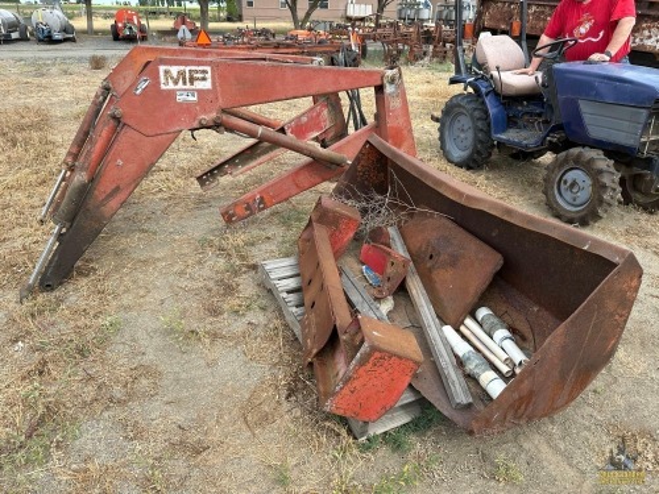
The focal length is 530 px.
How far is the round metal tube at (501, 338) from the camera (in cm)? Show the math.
Edges: (479, 307), (525, 364)
True span: about 37.9 cm
Span in pixels = sqrt((525 - 479)^2 + (364 - 307)^2) = 73 px
Depth = focal length * true span / span in pixels = 530 * 37.9 / 73 = 275.2 cm
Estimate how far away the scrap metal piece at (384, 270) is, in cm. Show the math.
Edges: (380, 243), (380, 298)
True span: about 32.2 cm
Span in pixels = 298 - 243 = 55 px
Depth = focal length * true span / span in pixels = 530 * 32.2 / 55 = 310.3 cm
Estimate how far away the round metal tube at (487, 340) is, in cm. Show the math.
Edges: (464, 319), (512, 365)
True span: about 34.4 cm
Span in pixels = sqrt((512 - 464)^2 + (365 - 319)^2) = 66 px
Depth = focal length * true span / span in pixels = 530 * 34.4 / 66 = 276.2 cm
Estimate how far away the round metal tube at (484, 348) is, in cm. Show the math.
Edges: (459, 326), (511, 375)
True span: about 36.0 cm
Span in pixels = sqrt((511 - 459)^2 + (375 - 326)^2) = 71 px
Depth = focal length * true span / span in pixels = 530 * 36.0 / 71 = 268.7 cm
